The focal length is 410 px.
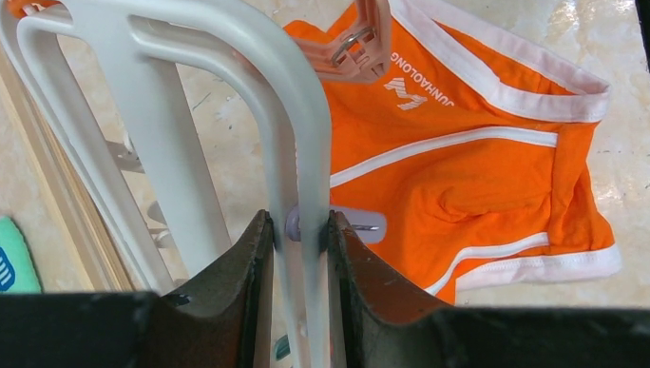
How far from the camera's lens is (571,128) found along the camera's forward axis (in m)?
0.26

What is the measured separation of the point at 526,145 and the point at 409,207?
8.7 centimetres

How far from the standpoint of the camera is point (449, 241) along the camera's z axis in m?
0.28

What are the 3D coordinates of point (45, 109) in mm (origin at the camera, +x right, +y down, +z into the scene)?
(-111, -29, 155)

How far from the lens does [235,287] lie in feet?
0.27

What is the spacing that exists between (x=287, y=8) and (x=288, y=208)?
261 millimetres

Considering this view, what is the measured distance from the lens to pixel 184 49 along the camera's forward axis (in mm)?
106

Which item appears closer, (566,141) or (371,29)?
(371,29)

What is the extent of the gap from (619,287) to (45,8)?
347 mm

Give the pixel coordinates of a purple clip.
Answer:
(360, 225)

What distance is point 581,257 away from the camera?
271mm

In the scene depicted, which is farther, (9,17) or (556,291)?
(556,291)

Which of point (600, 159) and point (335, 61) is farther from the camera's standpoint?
point (600, 159)

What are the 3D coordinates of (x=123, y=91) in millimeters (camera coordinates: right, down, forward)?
(-64, -29, 126)

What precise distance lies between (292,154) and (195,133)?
0.05m

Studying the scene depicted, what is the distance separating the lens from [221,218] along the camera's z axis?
0.18 meters

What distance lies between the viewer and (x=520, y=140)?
27.8cm

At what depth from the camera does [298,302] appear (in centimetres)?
16.7
